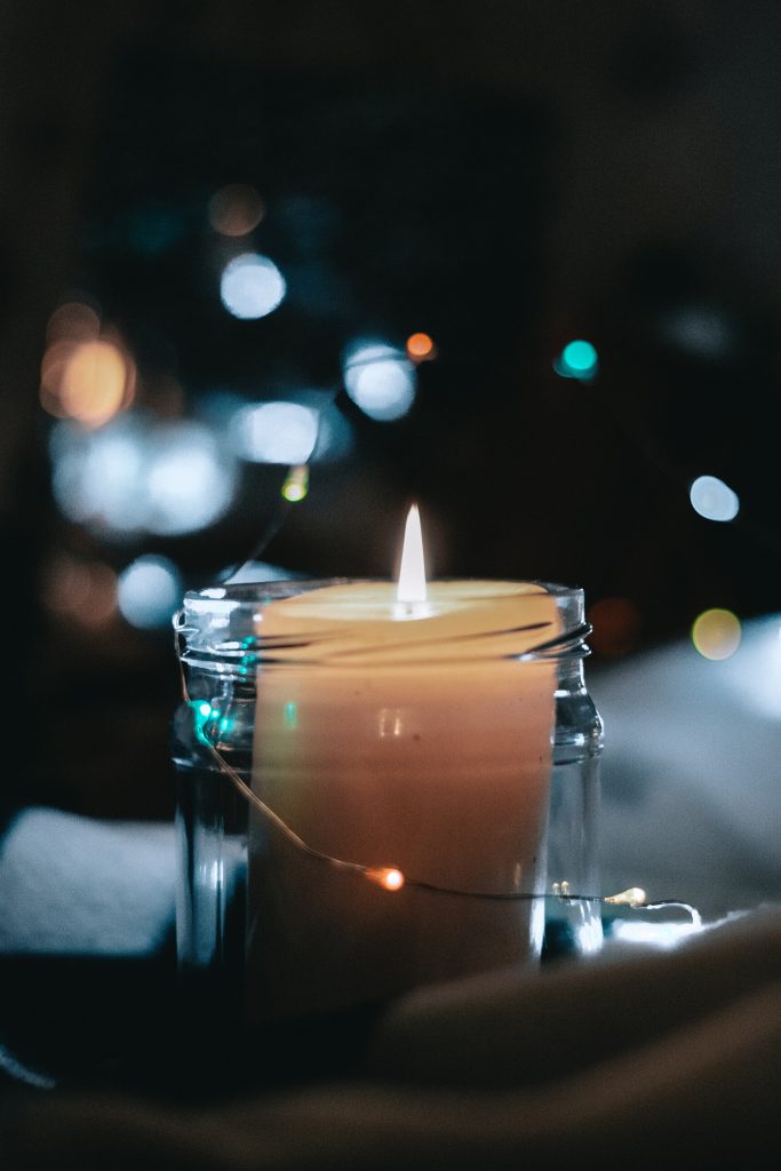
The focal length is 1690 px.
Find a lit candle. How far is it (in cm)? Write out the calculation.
Pixel: (398, 783)
Opposite edges: (352, 1002), (416, 509)
Size in the image = sqrt((416 - 352)**2 + (1002 - 509)**2) = 497 px
Actual size ~ 11.0 cm
Depth = focal length * actual size / size in the image = 1690 * 11.0 / 497 = 37.4 cm
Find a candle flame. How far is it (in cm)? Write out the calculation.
Pixel: (412, 563)
Opposite edges: (411, 600), (413, 504)
Size in the image = sqrt((413 - 411)**2 + (600 - 504)**2) = 96 px
Actual size ~ 2.4 cm
Depth = focal length * actual size / size in the image = 1690 * 2.4 / 96 = 42.2 cm
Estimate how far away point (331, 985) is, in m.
0.376
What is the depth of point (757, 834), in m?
0.499
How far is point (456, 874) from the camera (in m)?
0.374
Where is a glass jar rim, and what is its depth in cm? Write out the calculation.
Pixel: (244, 647)
Opposite edges: (174, 623), (581, 613)
Size in the image = sqrt((581 - 174)**2 + (623 - 613)**2) = 407 px
Actual size ~ 9.5 cm
Depth = focal length * actual size / size in the image = 1690 * 9.5 / 407 = 39.4 cm
